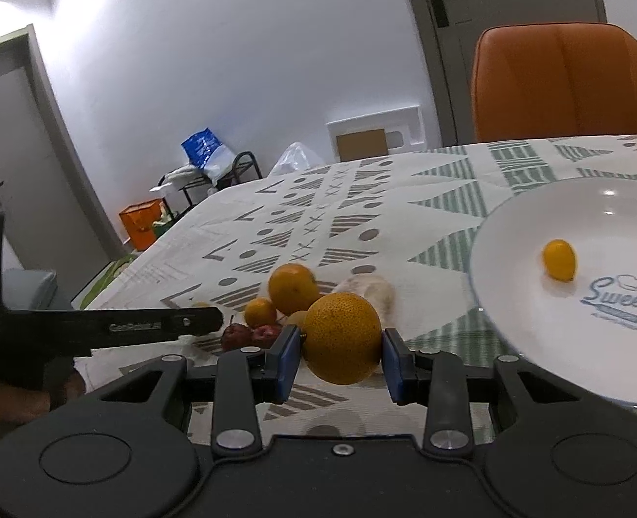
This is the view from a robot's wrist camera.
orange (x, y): <343, 337>
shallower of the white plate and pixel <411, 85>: The white plate
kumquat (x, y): <559, 259>
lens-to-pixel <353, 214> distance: 35.7 centimetres
